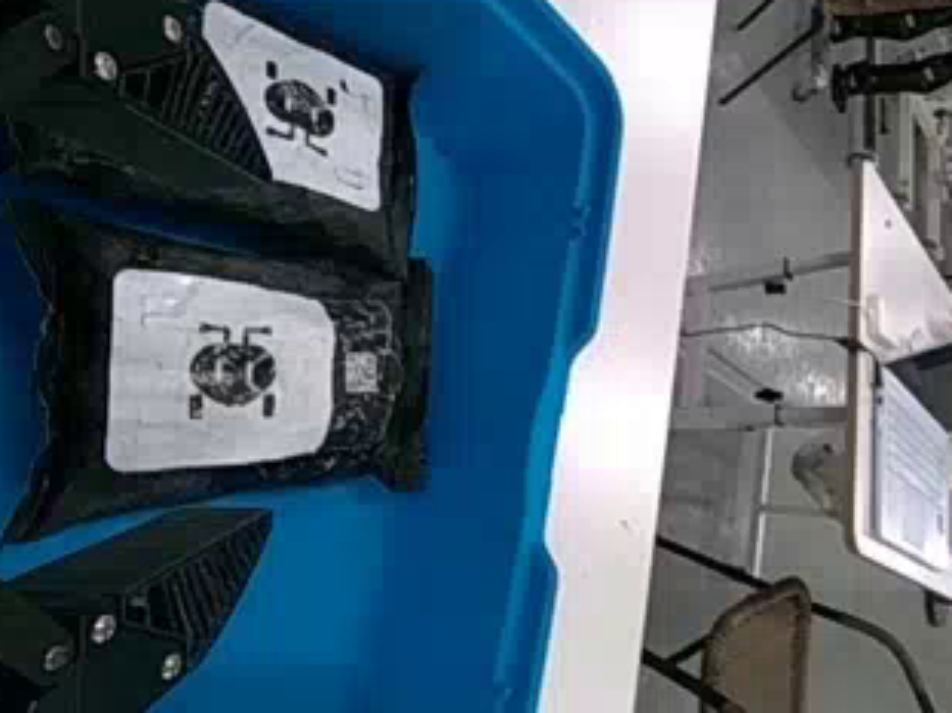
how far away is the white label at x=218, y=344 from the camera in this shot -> Looks like 19.5 cm.
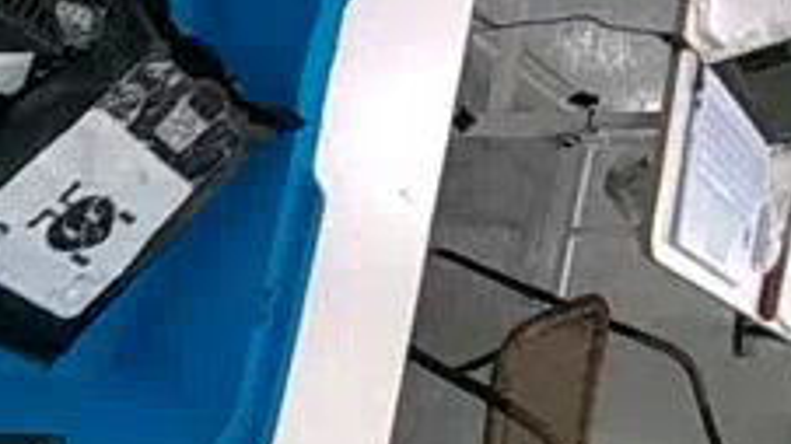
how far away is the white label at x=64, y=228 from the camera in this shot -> Looks like 25.0 cm.
